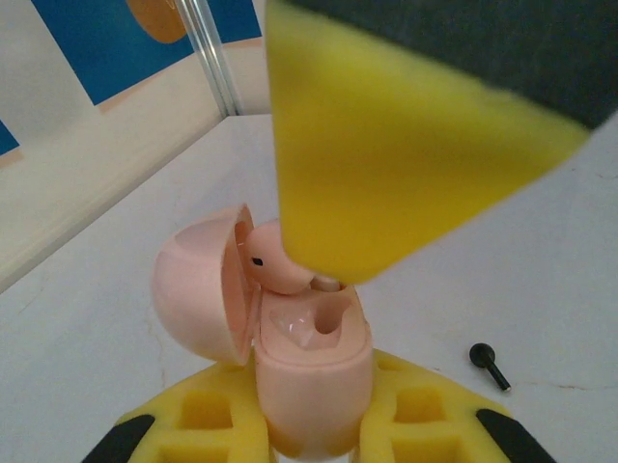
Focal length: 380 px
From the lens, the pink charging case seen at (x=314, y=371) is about six centimetres away.
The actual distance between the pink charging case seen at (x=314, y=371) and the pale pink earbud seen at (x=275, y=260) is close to two centimetres.
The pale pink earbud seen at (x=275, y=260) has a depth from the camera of seven centimetres.
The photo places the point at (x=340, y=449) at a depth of seven centimetres.
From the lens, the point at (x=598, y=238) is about thirty-one centimetres away.
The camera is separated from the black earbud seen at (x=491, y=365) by twenty-four centimetres.
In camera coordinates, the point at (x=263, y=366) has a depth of six centimetres.
